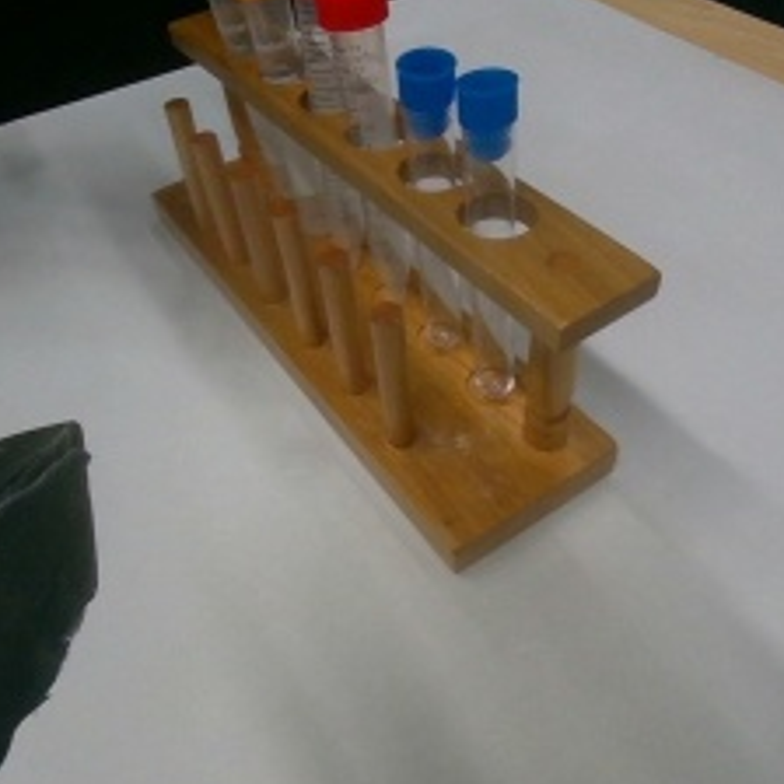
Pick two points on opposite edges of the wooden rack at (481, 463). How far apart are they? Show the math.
True span ≈ 17.7 cm
Edge pixels: (276, 85), (598, 473)
Span in the image = √((598 - 276)² + (473 - 85)²) = 504 px
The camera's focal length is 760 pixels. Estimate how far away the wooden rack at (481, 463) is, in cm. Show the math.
Distance = focal length · true span / span in the image = 760 · 17.7 / 504 = 26.7 cm
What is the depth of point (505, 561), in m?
0.238
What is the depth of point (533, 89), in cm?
43.4
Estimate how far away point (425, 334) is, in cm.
28.6
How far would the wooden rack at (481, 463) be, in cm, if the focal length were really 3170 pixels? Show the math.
Distance = focal length · true span / span in the image = 3170 · 17.7 / 504 = 111.3 cm
